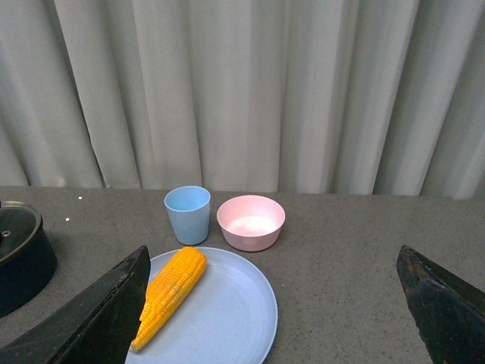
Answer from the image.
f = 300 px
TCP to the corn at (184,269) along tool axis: 225 mm.
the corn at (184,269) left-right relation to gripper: Left.
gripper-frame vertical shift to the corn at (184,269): Down by 238 mm.
